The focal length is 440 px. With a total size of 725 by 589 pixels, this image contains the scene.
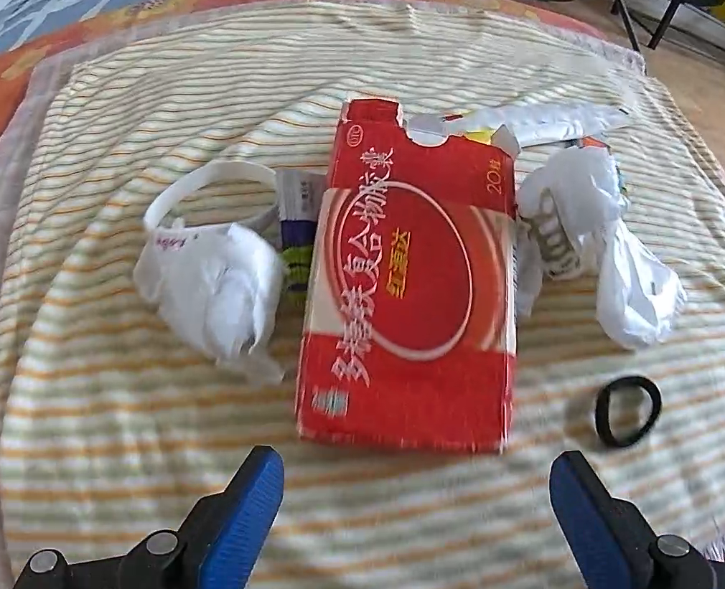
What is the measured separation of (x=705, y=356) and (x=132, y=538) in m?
0.310

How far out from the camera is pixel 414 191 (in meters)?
0.178

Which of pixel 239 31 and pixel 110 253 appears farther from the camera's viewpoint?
pixel 239 31

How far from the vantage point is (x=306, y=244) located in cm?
18.9

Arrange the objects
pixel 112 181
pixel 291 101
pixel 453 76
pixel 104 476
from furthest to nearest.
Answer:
pixel 453 76, pixel 291 101, pixel 112 181, pixel 104 476

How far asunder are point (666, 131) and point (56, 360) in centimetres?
49.3

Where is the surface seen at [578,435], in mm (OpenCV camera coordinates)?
(96, 63, 174)

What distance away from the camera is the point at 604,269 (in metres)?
0.174

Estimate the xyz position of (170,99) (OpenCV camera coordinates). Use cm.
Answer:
(-13.5, -13.6, 26.5)

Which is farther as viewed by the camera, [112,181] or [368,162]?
[112,181]

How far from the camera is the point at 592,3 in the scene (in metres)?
1.419

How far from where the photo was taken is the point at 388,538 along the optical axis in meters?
0.150

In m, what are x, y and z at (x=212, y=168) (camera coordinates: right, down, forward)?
(-0.082, -0.069, 0.225)

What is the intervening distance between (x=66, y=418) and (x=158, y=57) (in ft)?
0.924

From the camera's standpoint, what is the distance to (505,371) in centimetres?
15.8

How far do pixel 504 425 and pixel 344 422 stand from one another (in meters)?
0.059

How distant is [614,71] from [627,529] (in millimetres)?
474

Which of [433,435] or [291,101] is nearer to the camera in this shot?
[433,435]

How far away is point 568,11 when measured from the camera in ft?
4.247

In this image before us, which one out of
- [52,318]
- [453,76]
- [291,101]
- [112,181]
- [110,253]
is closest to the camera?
[52,318]

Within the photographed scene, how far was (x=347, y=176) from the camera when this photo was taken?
0.180 m

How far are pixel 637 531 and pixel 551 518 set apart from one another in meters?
0.105

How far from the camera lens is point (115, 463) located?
15.3cm
